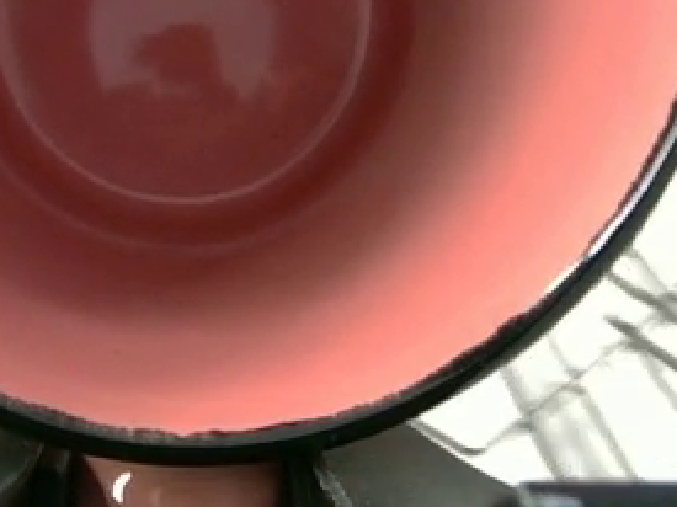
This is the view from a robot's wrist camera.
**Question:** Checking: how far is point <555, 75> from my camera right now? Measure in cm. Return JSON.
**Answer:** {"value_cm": 10.3}

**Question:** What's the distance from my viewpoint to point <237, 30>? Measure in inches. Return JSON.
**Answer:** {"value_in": 5.4}

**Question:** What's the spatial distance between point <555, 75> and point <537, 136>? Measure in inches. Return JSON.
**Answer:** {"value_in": 0.3}

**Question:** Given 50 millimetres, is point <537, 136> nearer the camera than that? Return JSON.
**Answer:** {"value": false}

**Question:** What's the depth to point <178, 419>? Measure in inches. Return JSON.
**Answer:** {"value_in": 3.1}

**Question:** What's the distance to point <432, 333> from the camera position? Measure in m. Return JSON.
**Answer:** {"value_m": 0.088}

